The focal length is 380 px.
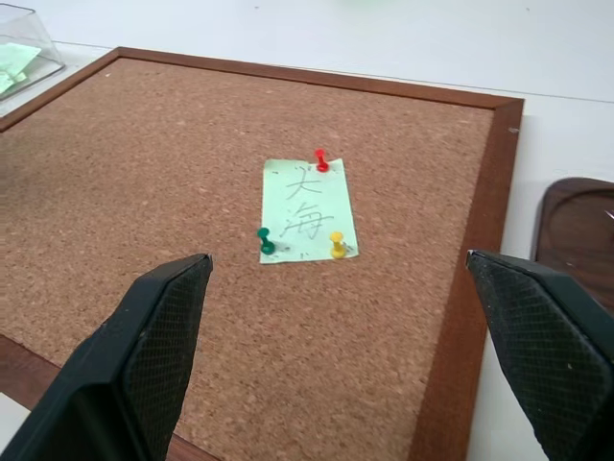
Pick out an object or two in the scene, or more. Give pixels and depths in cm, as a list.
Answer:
- yellow pin [336,245]: 18.3 cm
- green pin [266,241]: 19.3 cm
- red pin [321,159]: 23.1 cm
- green note [307,210]: 21.2 cm

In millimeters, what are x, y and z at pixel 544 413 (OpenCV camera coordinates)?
(46, 35, 70)

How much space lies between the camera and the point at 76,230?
22.0 centimetres

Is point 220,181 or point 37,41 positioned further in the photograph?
point 37,41

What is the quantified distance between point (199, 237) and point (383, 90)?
0.600 feet

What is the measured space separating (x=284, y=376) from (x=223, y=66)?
29.2 centimetres

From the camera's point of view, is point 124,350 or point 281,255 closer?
point 124,350

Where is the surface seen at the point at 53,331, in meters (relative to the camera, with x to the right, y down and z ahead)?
(-0.116, 0.048, 0.176)

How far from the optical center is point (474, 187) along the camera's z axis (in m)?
0.213

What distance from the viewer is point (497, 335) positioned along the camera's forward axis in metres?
0.088

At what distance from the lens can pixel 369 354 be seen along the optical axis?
0.154 meters

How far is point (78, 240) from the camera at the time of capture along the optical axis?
0.705 ft

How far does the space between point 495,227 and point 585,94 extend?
18.0cm

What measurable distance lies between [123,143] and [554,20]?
0.420 m

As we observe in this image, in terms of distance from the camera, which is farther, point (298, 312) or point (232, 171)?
point (232, 171)

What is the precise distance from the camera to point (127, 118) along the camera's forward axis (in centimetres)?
30.2

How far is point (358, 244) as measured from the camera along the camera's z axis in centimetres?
19.4

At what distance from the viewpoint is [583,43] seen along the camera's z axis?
336mm
